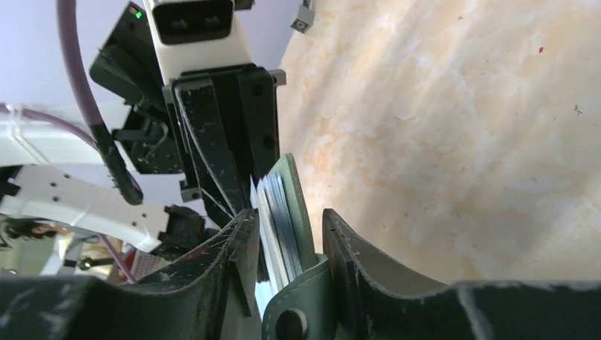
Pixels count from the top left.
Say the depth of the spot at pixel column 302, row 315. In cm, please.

9.2 cm

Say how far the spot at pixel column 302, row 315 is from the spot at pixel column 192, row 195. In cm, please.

17.0 cm

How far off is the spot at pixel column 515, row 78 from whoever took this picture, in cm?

20.0 cm

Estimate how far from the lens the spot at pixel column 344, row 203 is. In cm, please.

33.2 cm

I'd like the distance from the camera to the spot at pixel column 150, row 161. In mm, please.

300 mm

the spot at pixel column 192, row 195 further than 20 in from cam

Nope

